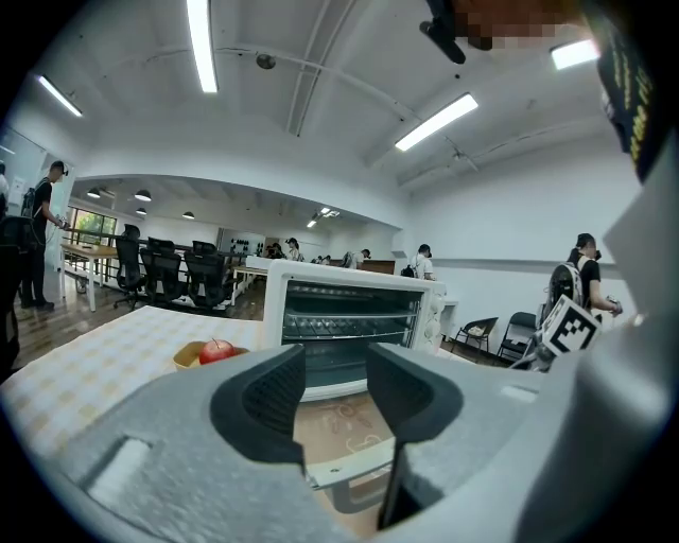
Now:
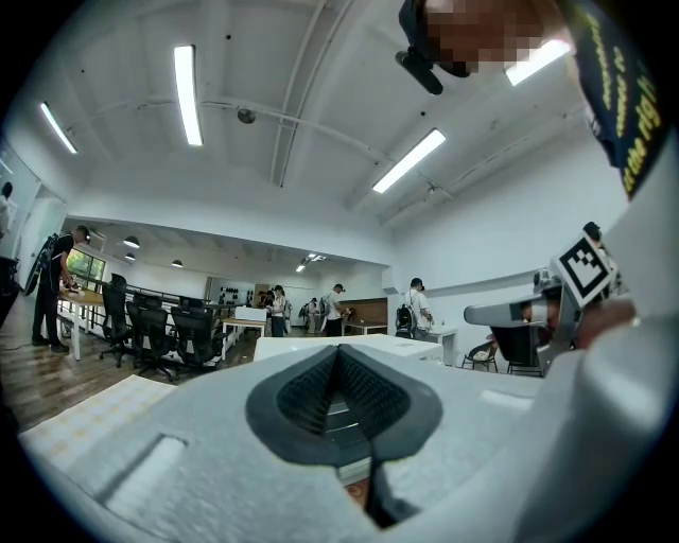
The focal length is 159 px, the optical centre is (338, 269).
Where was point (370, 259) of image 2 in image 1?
[384, 219]
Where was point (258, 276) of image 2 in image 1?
[269, 229]
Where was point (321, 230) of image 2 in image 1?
[337, 184]
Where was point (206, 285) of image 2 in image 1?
[217, 236]
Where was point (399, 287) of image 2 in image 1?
[408, 252]
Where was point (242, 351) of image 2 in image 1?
[250, 298]
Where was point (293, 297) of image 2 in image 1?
[304, 251]
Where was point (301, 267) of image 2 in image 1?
[313, 223]
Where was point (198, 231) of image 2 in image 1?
[211, 180]
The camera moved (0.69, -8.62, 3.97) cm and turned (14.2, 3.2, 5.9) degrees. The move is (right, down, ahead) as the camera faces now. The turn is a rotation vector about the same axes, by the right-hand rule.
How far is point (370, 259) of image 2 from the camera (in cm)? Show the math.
Same point in image 1: (384, 219)
Lens distortion: small
Corrected for the turn = (384, 219) rotated by (-14.2, -3.2, -5.9) degrees = (370, 257)
Parallax in y = 257 - 259 = -2 px, too small to triangulate
Depth ≈ 346.9 cm
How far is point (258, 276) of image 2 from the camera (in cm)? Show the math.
Same point in image 1: (269, 229)
Lens distortion: small
Corrected for the turn = (269, 229) rotated by (-14.2, -3.2, -5.9) degrees = (258, 276)
Parallax in x = 258 - 258 = 0 px, too small to triangulate
Depth ≈ 470.8 cm
